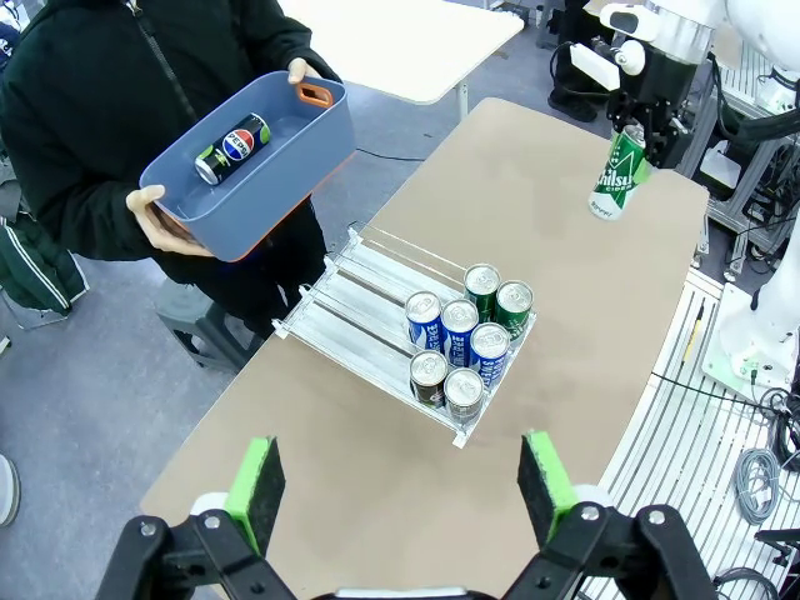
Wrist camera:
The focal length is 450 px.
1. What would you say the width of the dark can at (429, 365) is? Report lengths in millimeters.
46
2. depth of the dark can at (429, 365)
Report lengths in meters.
0.592
